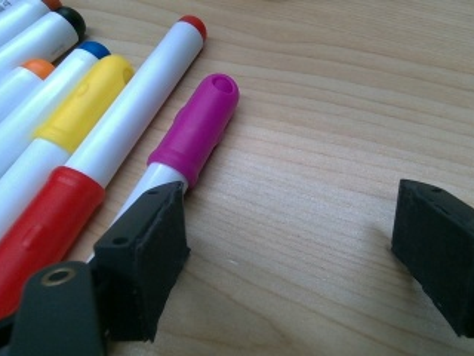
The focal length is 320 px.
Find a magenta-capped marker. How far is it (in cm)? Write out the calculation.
Location: (200, 126)
Edges: (164, 139), (204, 162)
Apparent size = √((204 − 164)² + (162 − 139)²) = 46 px
Physical size ≈ 1.6 cm
Depth = focal length × physical size ÷ apparent size = 320 × 1.6 ÷ 46 = 11.1 cm
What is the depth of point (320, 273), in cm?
10.2
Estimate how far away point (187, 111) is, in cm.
11.6
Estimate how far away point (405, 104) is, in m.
0.14
